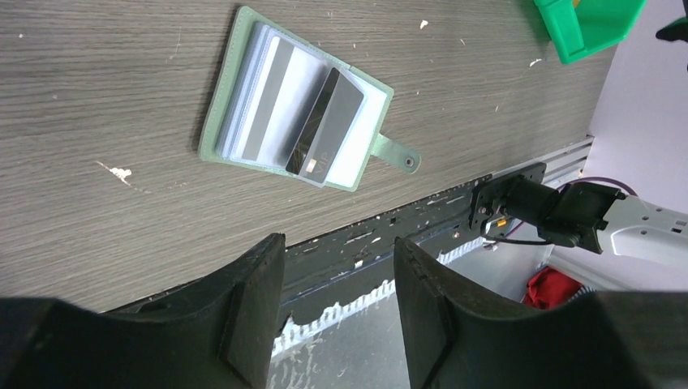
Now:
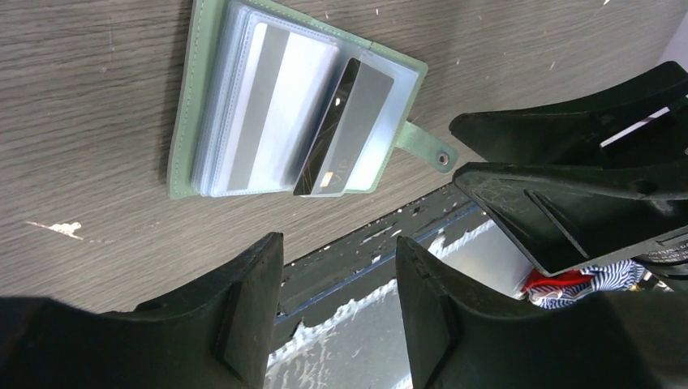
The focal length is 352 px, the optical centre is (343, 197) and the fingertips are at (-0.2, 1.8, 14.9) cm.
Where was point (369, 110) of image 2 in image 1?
[346, 113]
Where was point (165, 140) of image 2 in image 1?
[201, 115]
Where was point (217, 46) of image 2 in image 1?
[246, 50]
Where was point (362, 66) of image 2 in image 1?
[340, 77]
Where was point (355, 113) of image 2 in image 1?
[335, 113]
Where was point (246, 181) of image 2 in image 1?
[256, 154]
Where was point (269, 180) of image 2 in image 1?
[271, 155]
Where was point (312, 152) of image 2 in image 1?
[301, 136]
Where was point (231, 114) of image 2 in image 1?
[251, 97]
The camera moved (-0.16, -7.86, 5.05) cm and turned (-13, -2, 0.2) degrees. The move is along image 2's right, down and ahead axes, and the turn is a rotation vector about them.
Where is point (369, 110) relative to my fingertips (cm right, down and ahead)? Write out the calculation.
In image 1: (346, 113)
Lens distortion: small
Corrected for the turn = (346, 113) rotated by (13, 2, -0.2) degrees = (359, 22)
Parallax in y = 22 − 110 = -88 px
Pixels from centre = 22 − 197 = -175 px
Depth = (focal length × move down − pixels from centre × move ahead) ÷ parallax = (352 × (-7.86) − (-175) × 5.05) ÷ (-88) = (-2766.72 − (-883.75)) ÷ (-88) = -1882.97 ÷ (-88) = 21.4 cm
Right of the camera = (x − centre x) × depth ÷ focal length = (369 − 343) × 21.4 ÷ 352 = 1.6 cm
Down from the camera = (y − centre y) × depth ÷ focal length = (110 − 197) × 21.4 ÷ 352 = -5.3 cm
Offset = (right, down, depth) − fingertips = (1.6, -5.3, 21.4) − (-0.2, 1.8, 14.9) = (1.8, -7.1, 6.5) cm
Between the fingers? no
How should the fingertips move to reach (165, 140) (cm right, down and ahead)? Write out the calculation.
In image 1: (201, 115)
Lens distortion: small
Corrected for the turn = (201, 115) rotated by (13, 2, -0.2) degrees = (204, 27)
Parallax in y = 27 − 140 = -113 px
Pixels from centre = 27 − 197 = -170 px
Depth = (focal length × move down − pixels from centre × move ahead) ÷ parallax = (352 × (-7.86) − (-170) × 5.05) ÷ (-113) = (-2766.72 − (-858.5)) ÷ (-113) = -1908.22 ÷ (-113) = 16.9 cm
Right of the camera = (x − centre x) × depth ÷ focal length = (165 − 343) × 16.9 ÷ 352 = -8.5 cm
Down from the camera = (y − centre y) × depth ÷ focal length = (140 − 197) × 16.9 ÷ 352 = -2.7 cm
Offset = (right, down, depth) − fingertips = (-8.5, -2.7, 16.9) − (-0.2, 1.8, 14.9) = (-8.3, -4.5, 2.0) cm
Between the fingers? no
